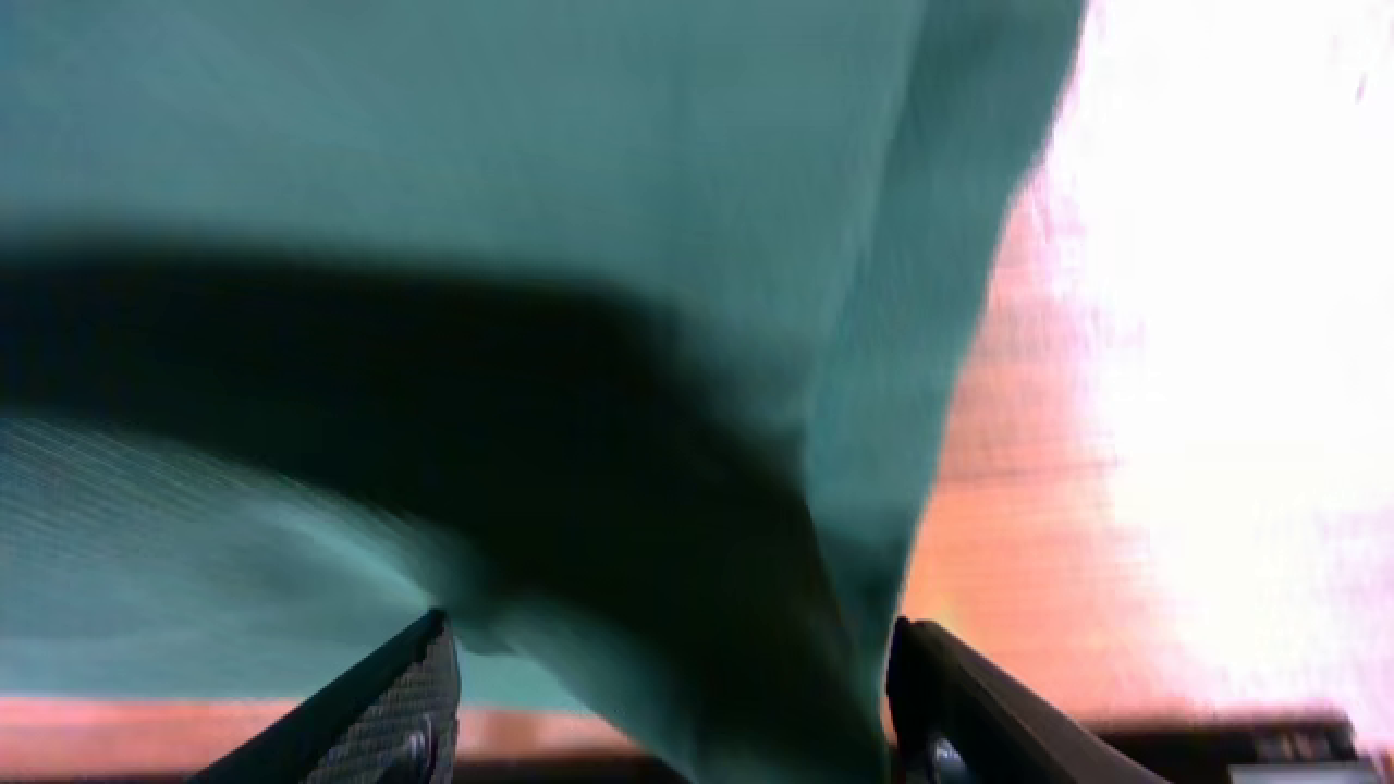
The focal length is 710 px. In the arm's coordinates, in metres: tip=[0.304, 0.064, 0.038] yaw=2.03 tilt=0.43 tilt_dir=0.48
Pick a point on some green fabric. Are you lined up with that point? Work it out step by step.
Green fabric: at (728, 164)
Where the gripper would land: (689, 397)
Offset right in the image: about 0.005 m
Offset up in the image: about 0.044 m
Image right, in the arm's axes = (cos(yaw), sin(yaw)) = (cos(2.03), sin(2.03)) = (-0.443, 0.896)
Image up, in the arm's axes = (-sin(yaw), cos(yaw)) = (-0.896, -0.443)
Move = offset right * image right + offset up * image up = 0.005 * (-0.443, 0.896) + 0.044 * (-0.896, -0.443) = (-0.042, -0.015) m
Target = tip + move = (0.304, 0.064) + (-0.042, -0.015) = (0.262, 0.049) m
Length of the move = sqrt((-0.042)^2 + (-0.015)^2) = 0.045 m
Lined up (within 0.02 m)? 0.045 >= 0.02, so no
